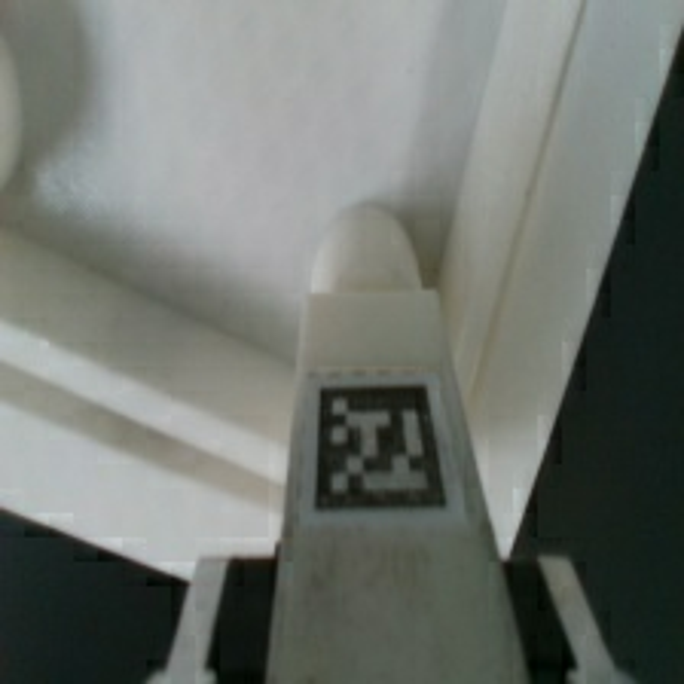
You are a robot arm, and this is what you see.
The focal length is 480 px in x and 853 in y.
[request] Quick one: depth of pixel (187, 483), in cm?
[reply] 12.6 cm.
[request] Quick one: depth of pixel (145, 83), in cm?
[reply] 12.6 cm.
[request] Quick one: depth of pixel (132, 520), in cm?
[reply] 12.9 cm.
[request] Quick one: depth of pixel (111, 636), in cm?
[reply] 18.0 cm.
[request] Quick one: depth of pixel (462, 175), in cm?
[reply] 13.4 cm.
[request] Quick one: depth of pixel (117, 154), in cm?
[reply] 13.1 cm.
